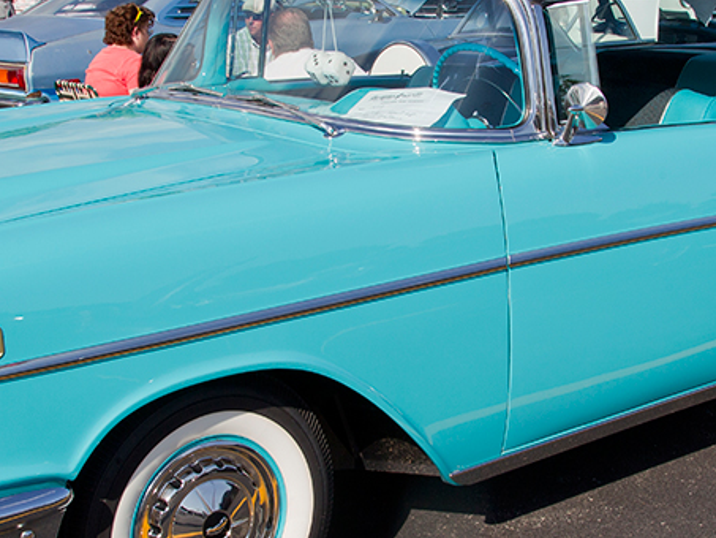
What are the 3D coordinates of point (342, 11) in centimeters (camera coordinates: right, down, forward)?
(-5, -78, 347)

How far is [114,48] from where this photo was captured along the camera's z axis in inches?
253

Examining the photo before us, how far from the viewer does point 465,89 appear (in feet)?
10.2

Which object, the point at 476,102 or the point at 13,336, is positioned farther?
the point at 476,102

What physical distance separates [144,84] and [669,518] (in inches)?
140

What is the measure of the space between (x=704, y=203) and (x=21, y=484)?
6.45 feet

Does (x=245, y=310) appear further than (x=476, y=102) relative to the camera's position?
No

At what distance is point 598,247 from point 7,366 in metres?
1.52

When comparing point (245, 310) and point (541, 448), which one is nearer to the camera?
point (245, 310)

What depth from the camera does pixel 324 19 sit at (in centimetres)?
348

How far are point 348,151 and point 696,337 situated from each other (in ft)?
3.76

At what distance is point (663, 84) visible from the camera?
435cm

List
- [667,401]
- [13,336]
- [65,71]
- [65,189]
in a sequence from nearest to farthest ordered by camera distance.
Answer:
[13,336] < [65,189] < [667,401] < [65,71]

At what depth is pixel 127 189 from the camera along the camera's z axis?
267 cm

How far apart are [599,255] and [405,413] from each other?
2.23ft

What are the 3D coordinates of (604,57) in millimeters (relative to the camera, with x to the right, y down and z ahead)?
(959, -820, 4452)

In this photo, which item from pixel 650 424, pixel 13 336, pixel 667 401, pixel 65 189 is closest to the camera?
pixel 13 336

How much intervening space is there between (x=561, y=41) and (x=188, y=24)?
145 centimetres

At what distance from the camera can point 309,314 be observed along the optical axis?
2541 millimetres

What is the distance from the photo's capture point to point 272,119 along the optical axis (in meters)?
3.30

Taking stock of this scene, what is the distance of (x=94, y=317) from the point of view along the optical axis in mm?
2291

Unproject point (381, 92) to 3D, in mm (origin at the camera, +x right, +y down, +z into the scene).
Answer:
(67, -498, 3246)

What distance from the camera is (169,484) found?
2531 mm
